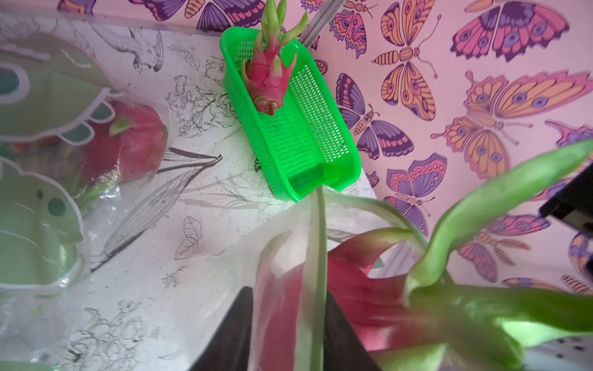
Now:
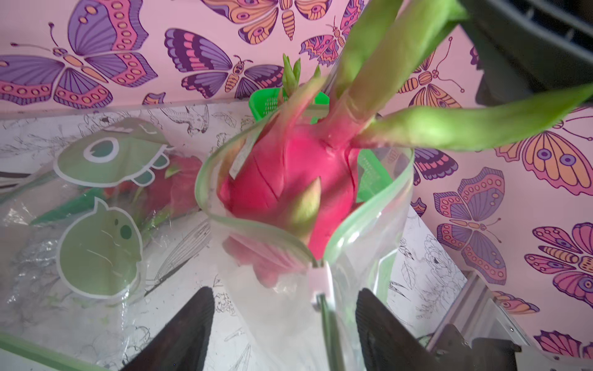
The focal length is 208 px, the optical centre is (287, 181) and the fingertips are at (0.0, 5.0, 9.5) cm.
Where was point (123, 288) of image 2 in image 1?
[60, 277]
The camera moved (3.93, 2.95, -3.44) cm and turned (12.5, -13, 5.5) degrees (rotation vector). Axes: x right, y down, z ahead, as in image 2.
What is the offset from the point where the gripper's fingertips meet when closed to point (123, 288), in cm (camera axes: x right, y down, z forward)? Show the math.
In image 1: (60, 277)
Lens distortion: small
Corrected for the turn = (60, 277) rotated by (-12.5, 13, -5.5) degrees = (134, 332)
Disparity in y = 332 - 288 = 44 px
Pixels from centre = 332 - 181 = 151 px
Depth = (focal length * move down - pixels from centre * move ahead) / disparity = (208 * 2.95 - 151 * (-3.44)) / 44 = (613.6 - (-519.44)) / 44 = 1133.04 / 44 = 25.8 cm
Right of the camera ~ -20.3 cm
Down from the camera ~ 12.4 cm
Offset = (right, down, depth) - fingertips = (-20.3, 12.4, 25.8) - (0.0, 5.0, 9.5) = (-20.3, 7.4, 16.3) cm
Is that point where the fingertips would close? no
